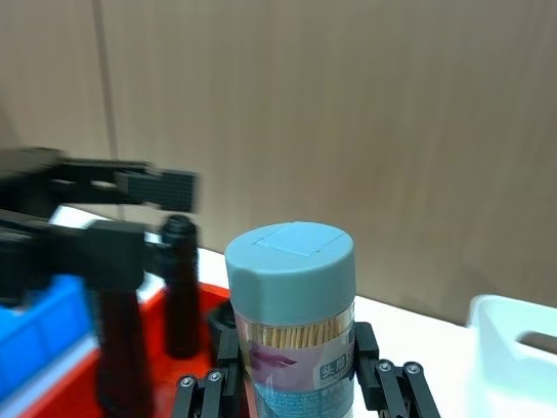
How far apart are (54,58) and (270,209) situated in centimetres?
41.8

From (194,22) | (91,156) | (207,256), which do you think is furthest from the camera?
(91,156)

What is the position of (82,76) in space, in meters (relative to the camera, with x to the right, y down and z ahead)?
(-0.303, -0.205, 0.630)

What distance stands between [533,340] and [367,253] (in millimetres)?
232

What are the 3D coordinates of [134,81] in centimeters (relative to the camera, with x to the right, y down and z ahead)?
(-21.1, -18.7, 59.6)

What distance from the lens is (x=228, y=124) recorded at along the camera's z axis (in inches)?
22.04

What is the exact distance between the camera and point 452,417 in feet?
1.31

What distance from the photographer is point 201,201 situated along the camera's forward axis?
0.63 metres

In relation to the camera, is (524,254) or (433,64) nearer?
(433,64)

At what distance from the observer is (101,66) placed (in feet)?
2.00

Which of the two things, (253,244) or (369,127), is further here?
(369,127)

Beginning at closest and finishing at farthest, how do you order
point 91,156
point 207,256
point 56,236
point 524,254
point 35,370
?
point 56,236
point 35,370
point 524,254
point 207,256
point 91,156

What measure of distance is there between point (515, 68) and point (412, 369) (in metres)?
0.38

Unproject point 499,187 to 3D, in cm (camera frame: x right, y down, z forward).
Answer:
(24.9, -2.4, 44.7)

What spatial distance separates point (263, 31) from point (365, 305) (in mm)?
382

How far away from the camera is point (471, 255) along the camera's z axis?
0.49m

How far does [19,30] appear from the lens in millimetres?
645

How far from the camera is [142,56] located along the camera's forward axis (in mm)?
575

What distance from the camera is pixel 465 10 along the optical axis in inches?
15.76

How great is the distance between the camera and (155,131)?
61.4 centimetres

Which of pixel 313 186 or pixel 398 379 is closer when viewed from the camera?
pixel 398 379

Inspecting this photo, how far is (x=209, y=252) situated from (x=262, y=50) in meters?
0.32

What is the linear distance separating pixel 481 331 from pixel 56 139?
707 mm
